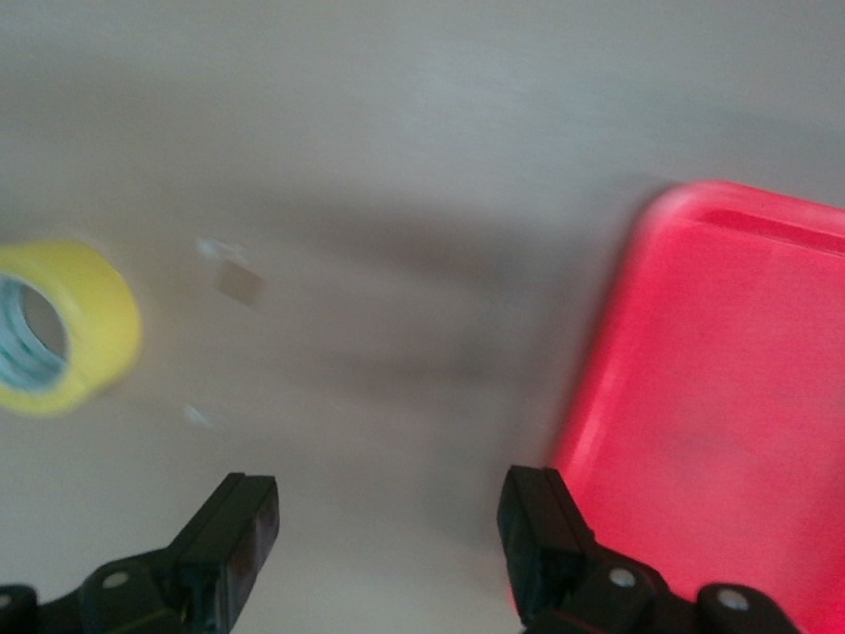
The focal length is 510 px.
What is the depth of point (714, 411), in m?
0.341
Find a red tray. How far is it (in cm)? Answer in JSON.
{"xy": [700, 461], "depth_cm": 35.2}
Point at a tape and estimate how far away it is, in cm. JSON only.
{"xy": [42, 382], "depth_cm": 34.2}
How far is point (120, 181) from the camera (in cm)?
33.7
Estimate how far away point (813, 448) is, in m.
0.342
